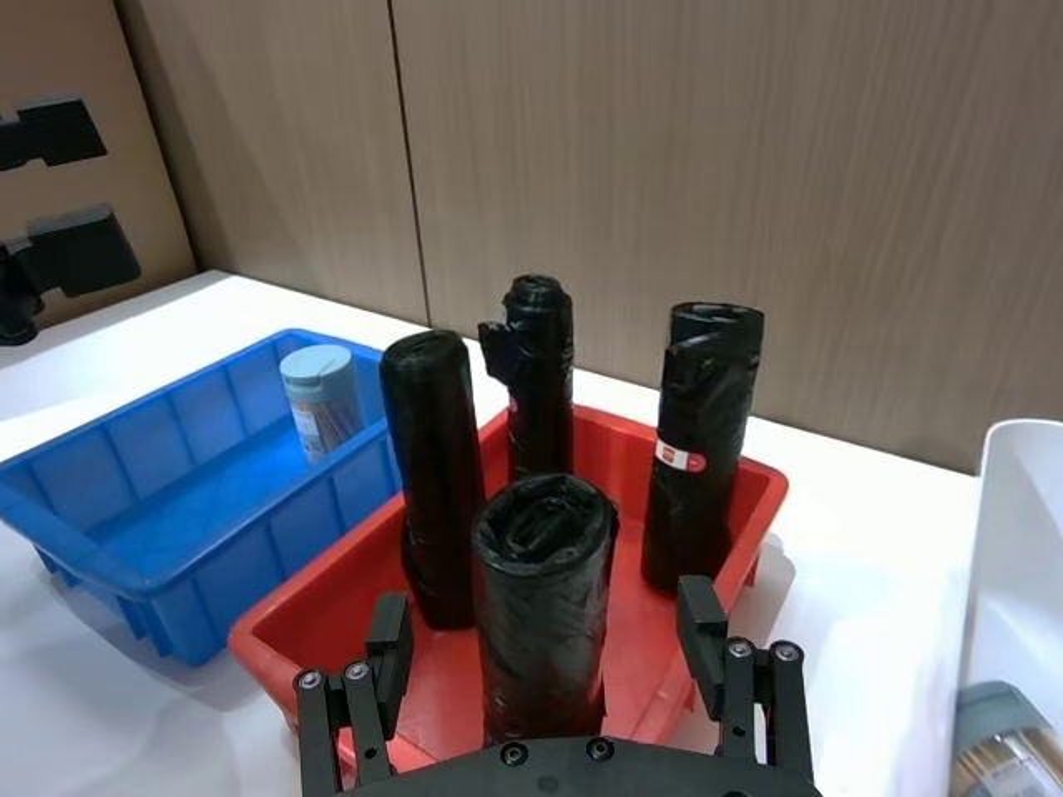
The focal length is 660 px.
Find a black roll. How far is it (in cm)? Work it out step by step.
Position in the image: (543, 535)
Edges: (477, 610), (605, 610)
Size in the image = 605 - 477 = 128 px
Physical size ~ 4.0 cm
Depth = focal length * physical size / size in the image = 660 * 4.0 / 128 = 20.6 cm
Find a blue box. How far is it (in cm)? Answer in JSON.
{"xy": [183, 502], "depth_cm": 46.2}
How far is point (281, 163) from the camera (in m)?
0.707
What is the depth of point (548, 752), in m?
0.107
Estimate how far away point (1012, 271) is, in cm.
39.8
